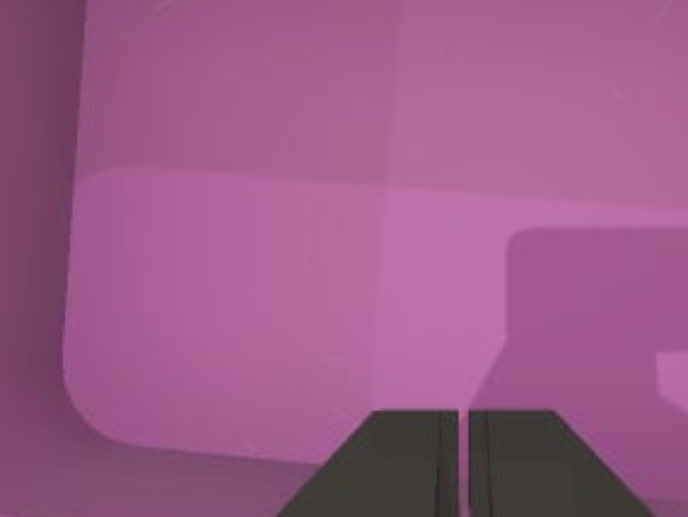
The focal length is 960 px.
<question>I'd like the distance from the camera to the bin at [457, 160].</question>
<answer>approximately 25.2 centimetres</answer>
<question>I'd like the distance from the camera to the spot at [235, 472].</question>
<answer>approximately 24.3 centimetres</answer>
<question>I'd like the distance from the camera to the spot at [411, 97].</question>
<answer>approximately 25.5 centimetres</answer>
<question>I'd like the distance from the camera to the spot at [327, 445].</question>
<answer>approximately 25.7 centimetres</answer>
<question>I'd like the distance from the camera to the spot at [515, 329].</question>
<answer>approximately 24.8 centimetres</answer>
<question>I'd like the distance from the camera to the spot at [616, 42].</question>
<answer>approximately 24.4 centimetres</answer>
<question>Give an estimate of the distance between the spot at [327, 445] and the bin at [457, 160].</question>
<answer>approximately 8.3 centimetres</answer>
